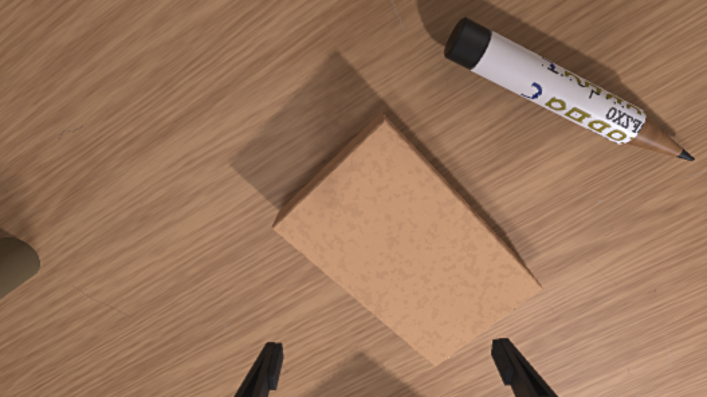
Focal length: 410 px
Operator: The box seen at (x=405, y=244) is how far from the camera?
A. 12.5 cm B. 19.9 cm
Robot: B
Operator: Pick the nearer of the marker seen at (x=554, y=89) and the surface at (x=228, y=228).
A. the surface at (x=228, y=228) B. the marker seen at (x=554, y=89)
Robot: B
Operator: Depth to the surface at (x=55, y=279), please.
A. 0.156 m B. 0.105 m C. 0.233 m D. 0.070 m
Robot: C
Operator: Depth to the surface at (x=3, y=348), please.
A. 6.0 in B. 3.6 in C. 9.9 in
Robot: C
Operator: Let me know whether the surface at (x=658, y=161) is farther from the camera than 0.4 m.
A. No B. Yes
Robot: A
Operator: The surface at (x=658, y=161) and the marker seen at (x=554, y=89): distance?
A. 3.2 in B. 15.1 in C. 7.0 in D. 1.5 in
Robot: A
